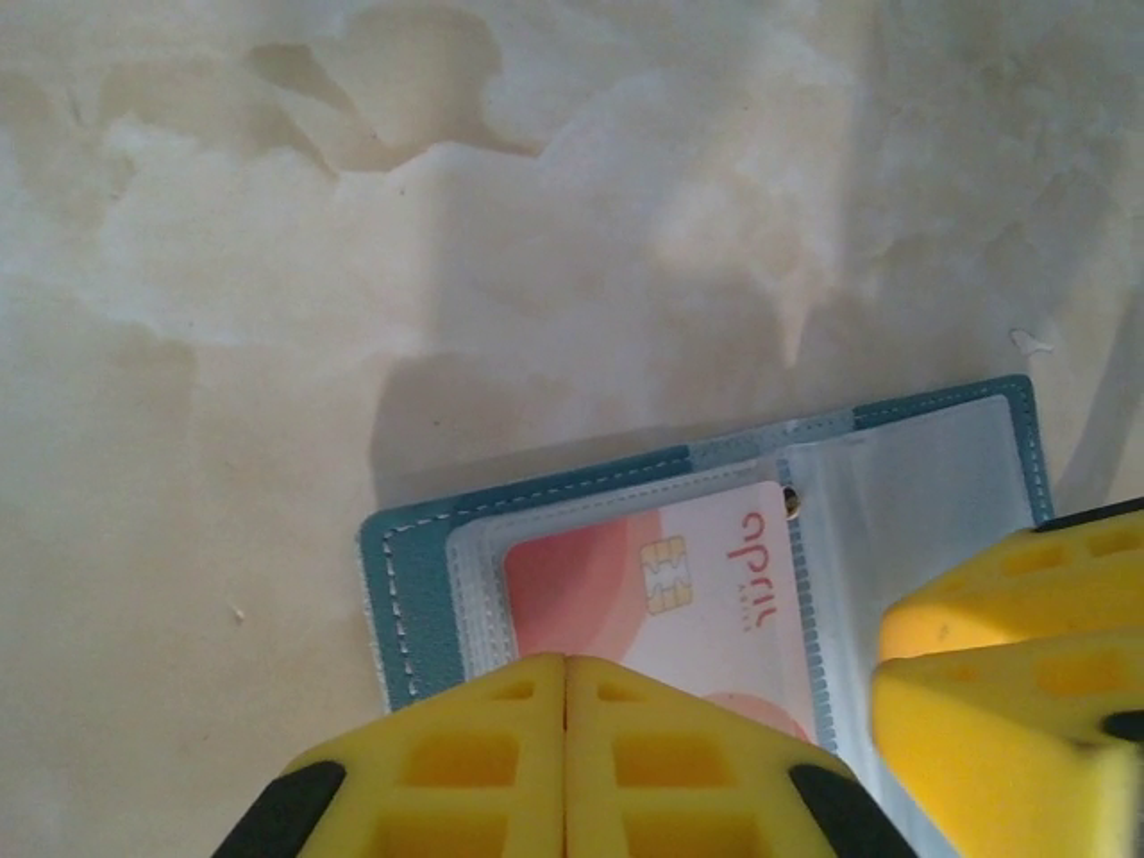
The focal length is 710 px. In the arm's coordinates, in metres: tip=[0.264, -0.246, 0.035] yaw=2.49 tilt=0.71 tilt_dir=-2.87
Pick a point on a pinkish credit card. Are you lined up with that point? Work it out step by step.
Pinkish credit card: at (599, 599)
Where the gripper would land if lowered straight down: (501, 657)
Offset right in the picture ≈ 0.010 m
Offset up in the picture ≈ 0.010 m
Picture right, in the arm's axes = (cos(yaw), sin(yaw)) = (cos(2.49), sin(2.49)) = (-0.795, 0.606)
Picture up, in the arm's axes = (-sin(yaw), cos(yaw)) = (-0.606, -0.795)
Move = offset right × picture right + offset up × picture up = 0.010 × (-0.795, 0.606) + 0.010 × (-0.606, -0.795) = (-0.014, -0.002) m
Target = tip + move = (0.264, -0.246) + (-0.014, -0.002) = (0.250, -0.248) m
Distance to move = √((-0.014)² + (-0.002)²) = 0.014 m
Lined up (within 0.02 m)? 0.014 < 0.02, so yes
